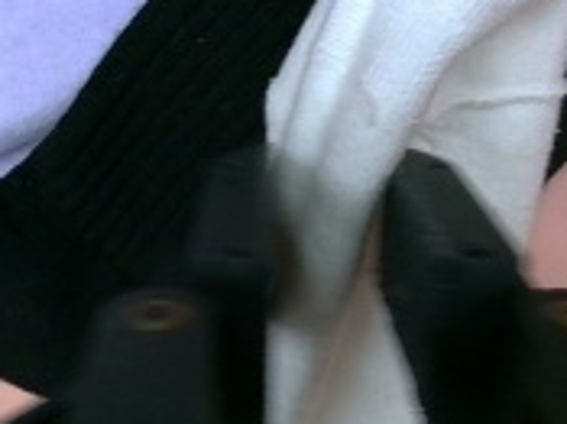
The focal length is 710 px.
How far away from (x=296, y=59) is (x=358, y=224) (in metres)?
0.035

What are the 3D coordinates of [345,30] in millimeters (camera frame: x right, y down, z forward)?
(7, -21, 80)

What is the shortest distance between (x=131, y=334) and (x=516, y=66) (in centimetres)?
5.8

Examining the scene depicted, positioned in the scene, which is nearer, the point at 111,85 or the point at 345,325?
the point at 345,325

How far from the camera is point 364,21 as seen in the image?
3.12 inches

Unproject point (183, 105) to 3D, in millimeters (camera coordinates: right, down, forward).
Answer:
(-17, -18, 116)

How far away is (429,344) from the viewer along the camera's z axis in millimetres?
75

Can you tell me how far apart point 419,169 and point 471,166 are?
1.1cm

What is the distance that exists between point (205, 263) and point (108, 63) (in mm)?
57

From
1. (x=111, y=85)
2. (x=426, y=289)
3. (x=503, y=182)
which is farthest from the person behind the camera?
(x=111, y=85)

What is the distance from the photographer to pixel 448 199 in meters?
0.081

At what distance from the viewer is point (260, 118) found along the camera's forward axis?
0.383 feet

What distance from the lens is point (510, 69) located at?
0.295 feet

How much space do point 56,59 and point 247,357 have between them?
0.073m

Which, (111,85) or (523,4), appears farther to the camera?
(111,85)

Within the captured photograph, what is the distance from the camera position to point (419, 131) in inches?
3.58

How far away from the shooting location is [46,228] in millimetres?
121

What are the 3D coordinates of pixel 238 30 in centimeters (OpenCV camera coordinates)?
(-0.7, -3.0, 11.3)

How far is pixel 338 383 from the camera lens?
0.100m

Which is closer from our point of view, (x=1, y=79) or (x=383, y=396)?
(x=383, y=396)

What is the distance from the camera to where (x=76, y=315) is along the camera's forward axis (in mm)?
128

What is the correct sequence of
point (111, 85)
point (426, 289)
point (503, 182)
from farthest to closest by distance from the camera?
point (111, 85), point (503, 182), point (426, 289)

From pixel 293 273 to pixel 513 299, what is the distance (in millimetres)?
28
